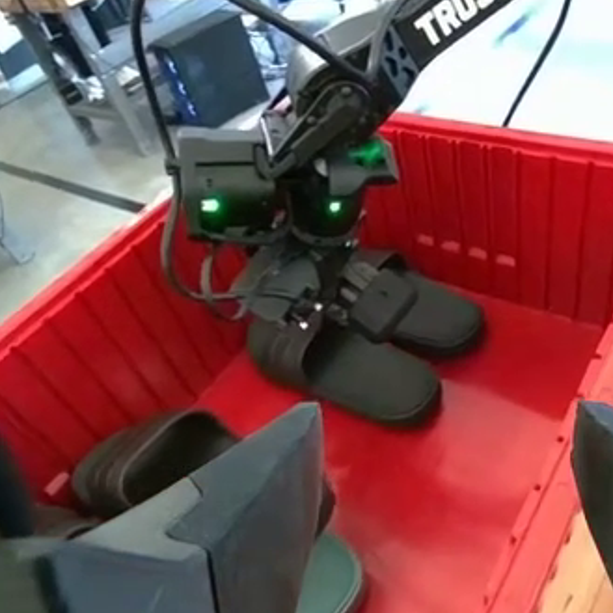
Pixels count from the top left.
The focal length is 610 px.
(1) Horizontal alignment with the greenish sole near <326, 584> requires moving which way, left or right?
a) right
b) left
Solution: b
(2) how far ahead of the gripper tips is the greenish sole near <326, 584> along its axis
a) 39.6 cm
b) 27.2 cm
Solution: b
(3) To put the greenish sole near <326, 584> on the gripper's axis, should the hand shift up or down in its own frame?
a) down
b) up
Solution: a
